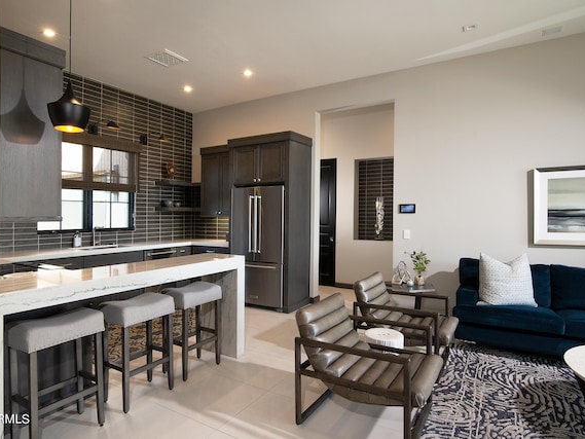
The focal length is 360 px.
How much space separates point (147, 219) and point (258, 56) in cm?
332

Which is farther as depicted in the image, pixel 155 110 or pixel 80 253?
pixel 155 110

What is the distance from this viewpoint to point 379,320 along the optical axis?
2.97 metres

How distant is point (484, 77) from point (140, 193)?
5.34 metres

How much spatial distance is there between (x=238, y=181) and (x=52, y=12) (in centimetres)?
299

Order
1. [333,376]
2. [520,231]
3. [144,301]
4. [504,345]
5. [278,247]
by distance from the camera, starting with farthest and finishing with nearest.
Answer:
[278,247], [520,231], [504,345], [144,301], [333,376]

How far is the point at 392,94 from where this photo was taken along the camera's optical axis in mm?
5115

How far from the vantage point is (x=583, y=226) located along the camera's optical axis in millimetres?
4052

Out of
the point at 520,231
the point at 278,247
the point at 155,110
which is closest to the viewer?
the point at 520,231

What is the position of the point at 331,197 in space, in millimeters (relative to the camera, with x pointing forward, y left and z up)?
(7099, -761, 424)

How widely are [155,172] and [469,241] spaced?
5074 mm

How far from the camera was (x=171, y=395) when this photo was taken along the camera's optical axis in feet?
9.24

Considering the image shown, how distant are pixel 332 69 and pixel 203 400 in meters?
4.31

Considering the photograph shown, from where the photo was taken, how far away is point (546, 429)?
244 cm

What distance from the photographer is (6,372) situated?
225 cm

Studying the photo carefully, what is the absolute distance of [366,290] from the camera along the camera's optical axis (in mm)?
3472

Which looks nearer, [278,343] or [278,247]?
[278,343]

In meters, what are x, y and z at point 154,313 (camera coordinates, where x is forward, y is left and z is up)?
(2.79, 1.08, -0.73)

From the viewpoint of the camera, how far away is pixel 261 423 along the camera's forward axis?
2470 mm

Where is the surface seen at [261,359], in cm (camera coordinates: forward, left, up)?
(356, 31, -138)

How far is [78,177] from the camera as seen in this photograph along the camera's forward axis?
492cm

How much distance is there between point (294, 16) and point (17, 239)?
13.8ft
